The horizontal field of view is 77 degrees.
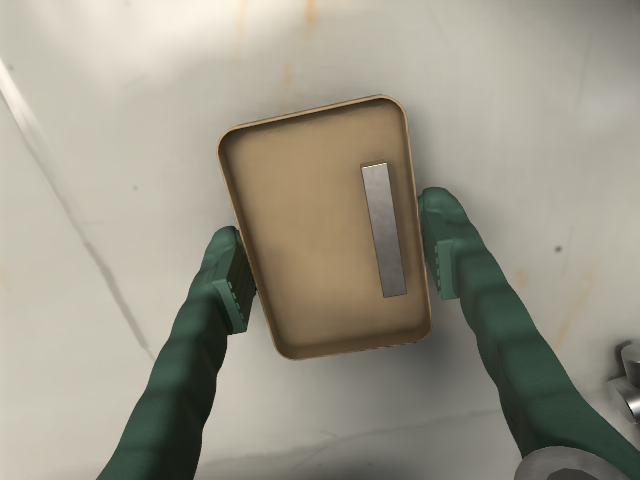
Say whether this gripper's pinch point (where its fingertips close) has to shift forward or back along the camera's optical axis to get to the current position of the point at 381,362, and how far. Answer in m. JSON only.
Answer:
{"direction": "forward", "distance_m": 0.047}

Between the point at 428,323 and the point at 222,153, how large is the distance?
11.8cm

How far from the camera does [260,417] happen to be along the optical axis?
0.24 m

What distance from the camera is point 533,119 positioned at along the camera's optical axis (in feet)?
0.57

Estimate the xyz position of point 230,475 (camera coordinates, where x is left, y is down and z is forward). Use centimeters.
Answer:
(5.9, 15.4, 26.1)

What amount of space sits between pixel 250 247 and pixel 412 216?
0.235ft

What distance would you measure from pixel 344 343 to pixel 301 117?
0.350 ft

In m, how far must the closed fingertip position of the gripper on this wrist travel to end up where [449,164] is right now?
0.06

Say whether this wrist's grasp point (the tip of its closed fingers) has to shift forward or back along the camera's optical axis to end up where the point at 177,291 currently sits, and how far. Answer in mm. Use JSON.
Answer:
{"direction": "forward", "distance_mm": 34}

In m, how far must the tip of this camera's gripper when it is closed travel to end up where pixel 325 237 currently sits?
0.005

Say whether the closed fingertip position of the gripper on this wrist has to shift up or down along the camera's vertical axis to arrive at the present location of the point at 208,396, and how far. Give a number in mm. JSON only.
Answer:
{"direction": "down", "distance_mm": 45}

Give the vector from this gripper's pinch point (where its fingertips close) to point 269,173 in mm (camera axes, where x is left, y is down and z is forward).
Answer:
(28, -29, -7)

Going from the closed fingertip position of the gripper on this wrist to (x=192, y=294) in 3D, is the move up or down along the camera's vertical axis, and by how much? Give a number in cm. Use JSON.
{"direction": "down", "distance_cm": 1.8}

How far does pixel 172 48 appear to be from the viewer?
167mm

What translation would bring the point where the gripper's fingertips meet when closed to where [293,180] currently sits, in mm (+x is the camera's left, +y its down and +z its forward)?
(17, -27, -6)

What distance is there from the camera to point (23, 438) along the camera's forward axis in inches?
10.03

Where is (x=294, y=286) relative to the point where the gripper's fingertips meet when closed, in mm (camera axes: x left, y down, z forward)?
(18, 21, 13)

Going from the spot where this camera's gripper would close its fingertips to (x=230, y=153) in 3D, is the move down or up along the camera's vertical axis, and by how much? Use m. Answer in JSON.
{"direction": "up", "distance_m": 0.037}

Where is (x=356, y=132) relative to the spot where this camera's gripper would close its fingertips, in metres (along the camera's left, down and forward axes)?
(-0.009, -0.045, -0.014)

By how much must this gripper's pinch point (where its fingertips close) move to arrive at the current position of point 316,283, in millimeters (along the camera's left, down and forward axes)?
(8, 19, 12)
